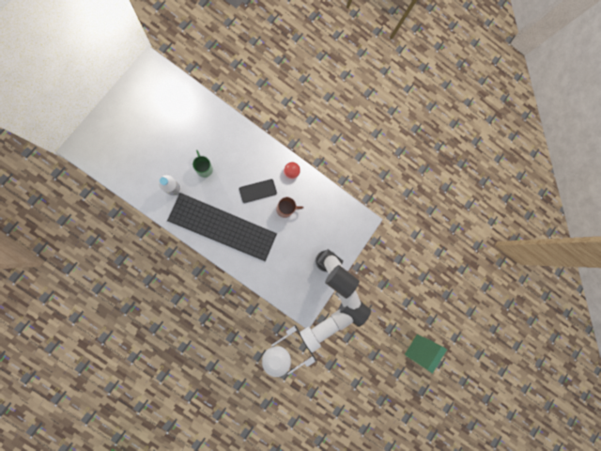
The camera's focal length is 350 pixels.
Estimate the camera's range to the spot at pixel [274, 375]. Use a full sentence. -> The distance from the camera to the spot at pixel [274, 375] comes out to 1.05 m.
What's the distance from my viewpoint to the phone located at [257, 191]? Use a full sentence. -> Relative to the camera, the phone located at [257, 191] sits at a depth of 1.47 m.
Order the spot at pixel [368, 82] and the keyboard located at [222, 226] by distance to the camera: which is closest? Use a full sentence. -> The nearer to the camera, of the spot at pixel [368, 82] and the keyboard located at [222, 226], is the keyboard located at [222, 226].
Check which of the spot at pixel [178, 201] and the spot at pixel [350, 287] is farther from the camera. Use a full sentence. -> Between the spot at pixel [178, 201] and the spot at pixel [350, 287], the greater distance from the camera belongs to the spot at pixel [178, 201].
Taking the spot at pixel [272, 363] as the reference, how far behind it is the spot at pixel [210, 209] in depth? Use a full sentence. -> Relative to the camera, the spot at pixel [210, 209] is deeper than the spot at pixel [272, 363] by 0.38 m.
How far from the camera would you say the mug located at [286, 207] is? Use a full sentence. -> From the viewpoint of this photo, the mug located at [286, 207] is 1.48 m away.
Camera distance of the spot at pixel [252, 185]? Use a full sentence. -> The estimated depth of the spot at pixel [252, 185] from the camera is 1.47 m.
